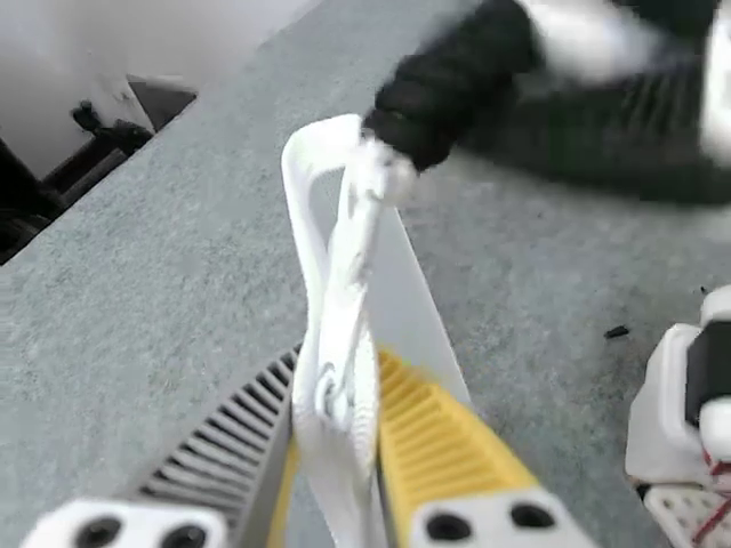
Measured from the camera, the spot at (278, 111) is 59 cm away.
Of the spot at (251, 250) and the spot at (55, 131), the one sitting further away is the spot at (55, 131).
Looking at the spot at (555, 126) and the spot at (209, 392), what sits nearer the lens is the spot at (555, 126).
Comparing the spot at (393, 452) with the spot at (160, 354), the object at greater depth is the spot at (160, 354).
